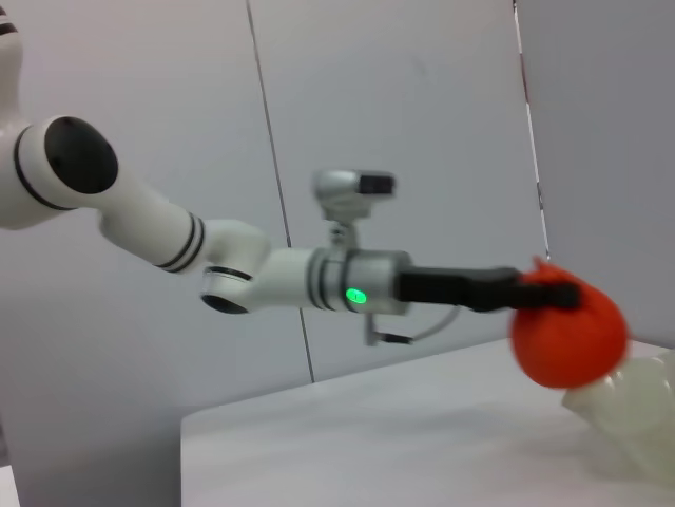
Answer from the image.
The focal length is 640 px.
How far does the spot at pixel <558, 263> lie from the point of view of this shot? Use centimeters. No need to be exact.
Answer: I'd estimate 100 cm.
depth from camera for the pale grey panelled wall at <401, 117>
Use centimeters. No need to be exact.
Answer: Estimated at 94 cm.
Determine whether the spot at pixel <53, 221> is located at a distance greater than 200 cm from the camera.
Answer: No.
What is the direct line distance between the pale grey panelled wall at <401, 117> and the spot at pixel <176, 88>? Use centimeters. No need to be exact.
Answer: Roughly 32 cm.
Estimate the camera's range to the spot at pixel <413, 59>. Use centimeters. No need to be exact.
Answer: Its depth is about 94 cm.
